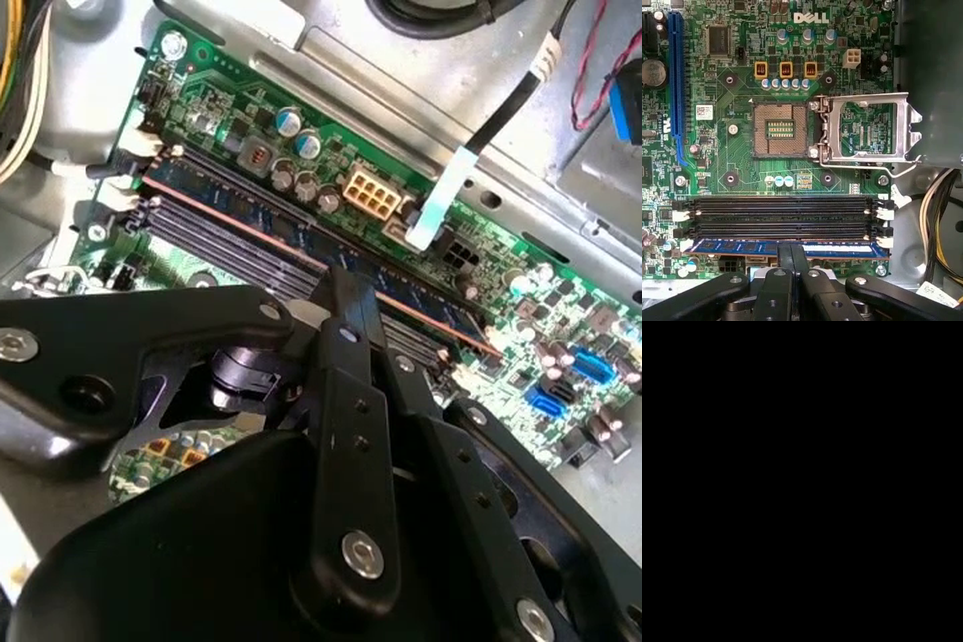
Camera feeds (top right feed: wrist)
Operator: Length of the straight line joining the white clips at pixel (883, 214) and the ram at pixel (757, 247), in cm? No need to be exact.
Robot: They're about 9 cm apart.
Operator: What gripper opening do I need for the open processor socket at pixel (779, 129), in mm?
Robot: Around 40 mm, I'd say.
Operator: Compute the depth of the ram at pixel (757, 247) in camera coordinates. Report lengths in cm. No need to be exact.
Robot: About 19 cm from the camera.
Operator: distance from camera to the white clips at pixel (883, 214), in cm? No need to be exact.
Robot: Somewhere near 20 cm.
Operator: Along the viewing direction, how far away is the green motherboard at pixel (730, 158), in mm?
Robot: 212 mm.
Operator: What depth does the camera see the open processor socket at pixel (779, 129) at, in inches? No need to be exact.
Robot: The camera is 8 in from the open processor socket at pixel (779, 129).
